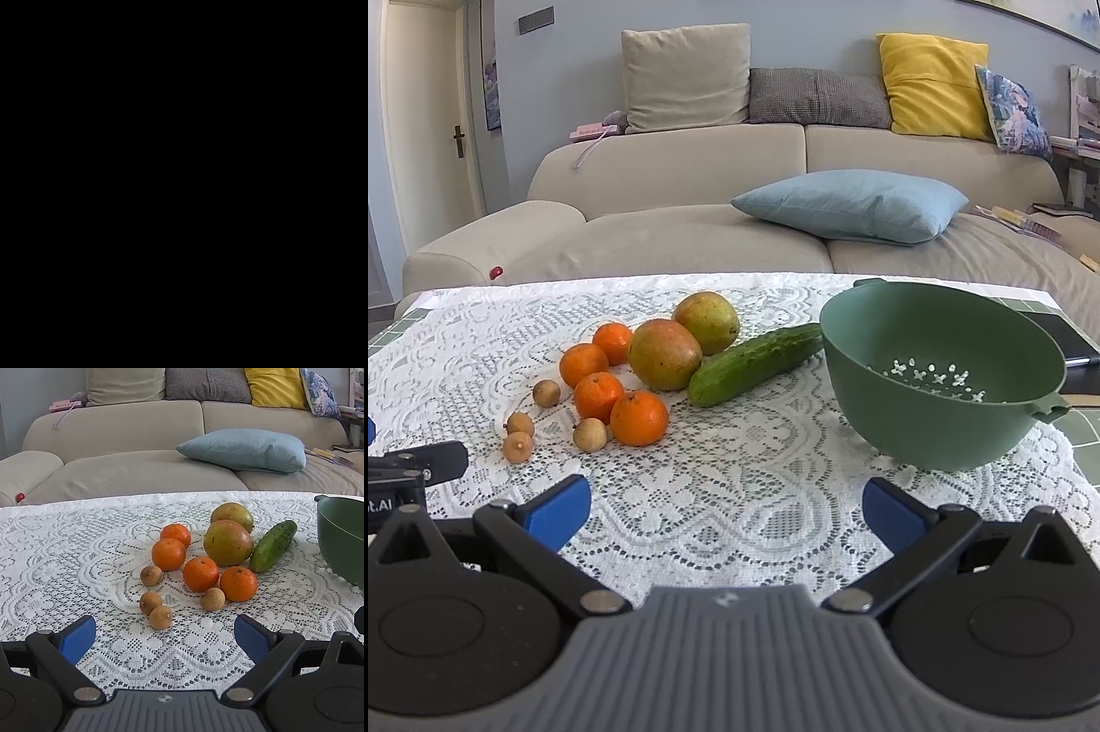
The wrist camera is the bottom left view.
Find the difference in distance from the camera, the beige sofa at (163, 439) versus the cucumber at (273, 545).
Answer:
89 cm
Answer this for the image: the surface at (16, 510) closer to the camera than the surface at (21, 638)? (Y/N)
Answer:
N
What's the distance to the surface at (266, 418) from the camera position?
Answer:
128 cm
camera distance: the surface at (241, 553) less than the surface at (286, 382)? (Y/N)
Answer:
Y
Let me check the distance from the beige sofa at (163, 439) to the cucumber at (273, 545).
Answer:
107 cm
